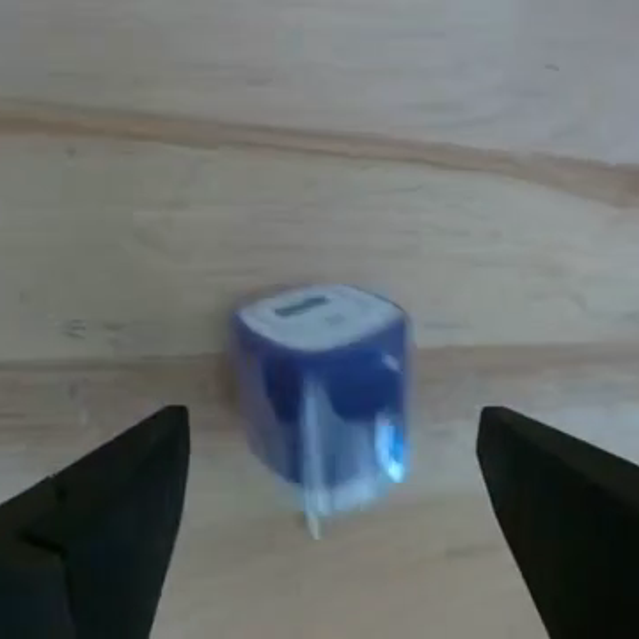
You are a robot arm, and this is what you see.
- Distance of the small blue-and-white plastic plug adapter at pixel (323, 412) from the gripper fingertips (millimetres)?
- 11 mm
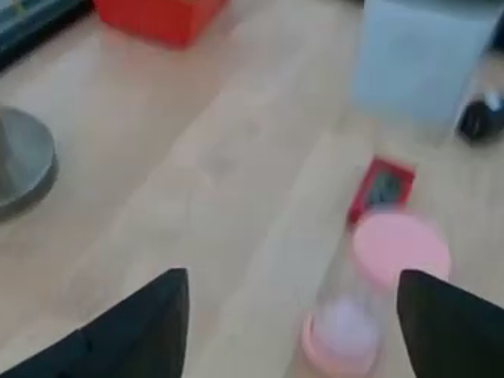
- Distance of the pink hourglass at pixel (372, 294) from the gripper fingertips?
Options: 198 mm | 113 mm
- 113 mm
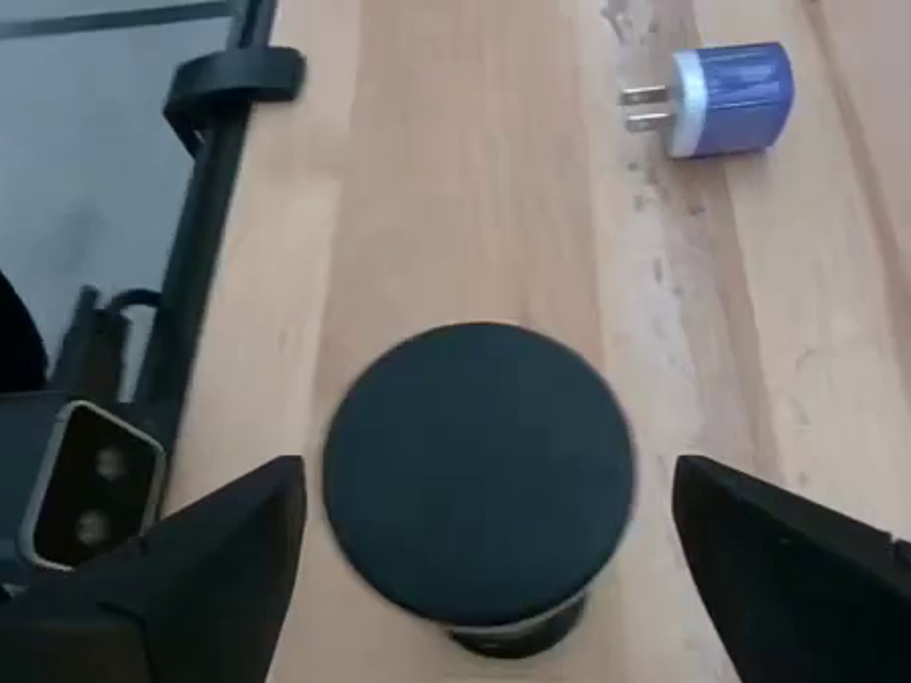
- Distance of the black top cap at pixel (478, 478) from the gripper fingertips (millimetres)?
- 19 mm
